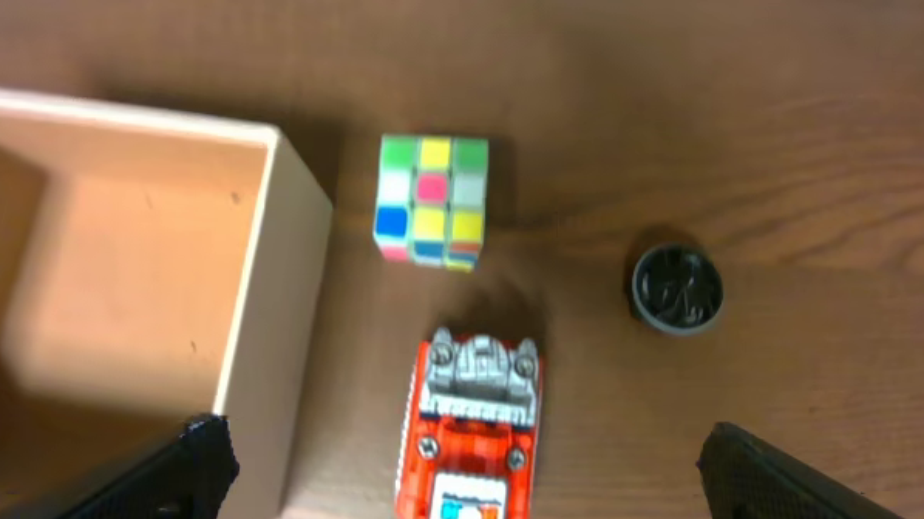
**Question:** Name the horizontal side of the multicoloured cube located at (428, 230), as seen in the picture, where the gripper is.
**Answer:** right

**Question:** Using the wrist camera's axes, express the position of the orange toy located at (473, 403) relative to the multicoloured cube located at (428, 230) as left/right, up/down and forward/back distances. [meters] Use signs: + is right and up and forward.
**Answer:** 0.022, -0.080, -0.024

